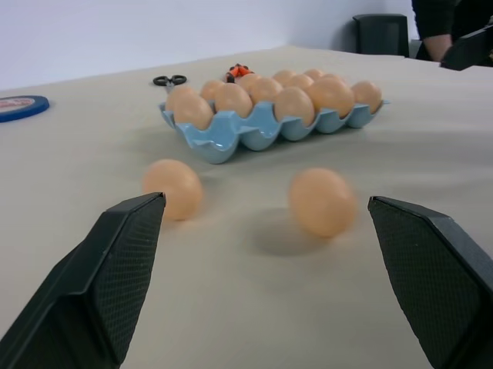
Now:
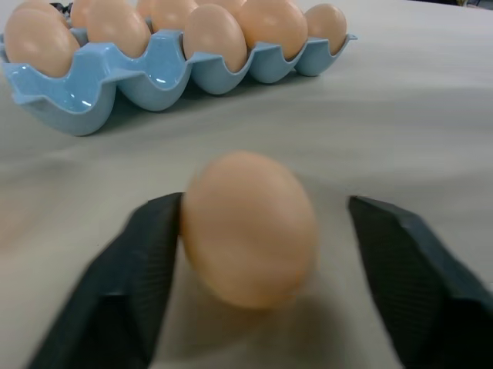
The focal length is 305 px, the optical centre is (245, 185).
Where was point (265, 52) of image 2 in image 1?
[326, 114]
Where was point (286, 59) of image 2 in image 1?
[340, 118]
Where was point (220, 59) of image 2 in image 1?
[300, 120]
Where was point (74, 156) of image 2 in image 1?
[216, 175]
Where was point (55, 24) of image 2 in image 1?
[200, 100]
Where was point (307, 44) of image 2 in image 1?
[354, 108]
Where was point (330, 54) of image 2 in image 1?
[370, 113]
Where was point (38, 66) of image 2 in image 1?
[194, 124]
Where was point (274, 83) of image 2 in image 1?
[331, 133]
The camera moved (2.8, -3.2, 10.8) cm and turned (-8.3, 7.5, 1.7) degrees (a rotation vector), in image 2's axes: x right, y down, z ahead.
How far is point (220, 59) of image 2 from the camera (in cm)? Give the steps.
In image 1: (300, 120)
Lens distortion: small
Without the rotation = (300, 120) rotated by (8.3, -7.5, -1.7) degrees = (258, 72)
Parallax in x = 258 - 220 = 38 px
Pixels from centre = 258 - 245 = 13 px
Depth = (focal length * move right - pixels from centre * move ahead) / parallax = (305 * 2.8 - 13 * 10.8) / 38 = (854 - 140.4) / 38 = 713.6 / 38 = 18.8 cm
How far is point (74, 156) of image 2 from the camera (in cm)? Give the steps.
In image 1: (216, 175)
Lens distortion: small
Without the rotation = (216, 175) rotated by (8.3, -7.5, -1.7) degrees = (173, 131)
Parallax in x = 173 - 74 = 99 px
Pixels from centre = 173 - 245 = -72 px
Depth = (focal length * move right - pixels from centre * move ahead) / parallax = (305 * 2.8 - (-72) * 10.8) / 99 = (854 - (-777.6)) / 99 = 1631.6 / 99 = 16.5 cm
